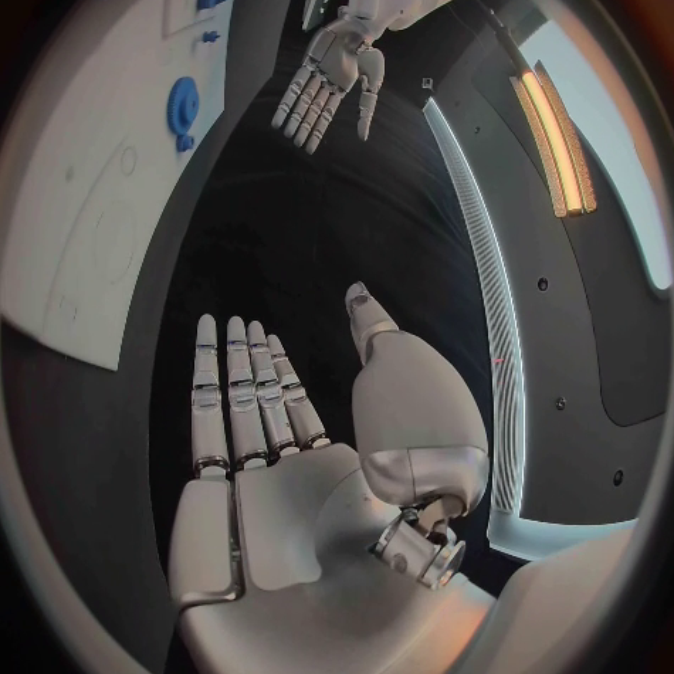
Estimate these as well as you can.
**Question:** Which is the closer of the two, the spot at (442, 305) or the spot at (416, 166)? Answer in JSON.
**Answer:** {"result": "spot at (442, 305)"}

**Question:** Estimate the true distance between the spot at (398, 298) and the spot at (442, 305). Report lengths in m. No need to be exact. Answer in JSON.
**Answer:** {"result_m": 0.37}

**Question:** Find the distance between the spot at (423, 321) and the camera. Report lengths in m. No need to be exact. Answer in JSON.
**Answer:** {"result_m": 0.94}

**Question:** How far is the spot at (423, 321) away from the spot at (440, 318)? Report lengths in m. No need to be exact. Answer in JSON.
**Answer:** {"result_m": 0.16}

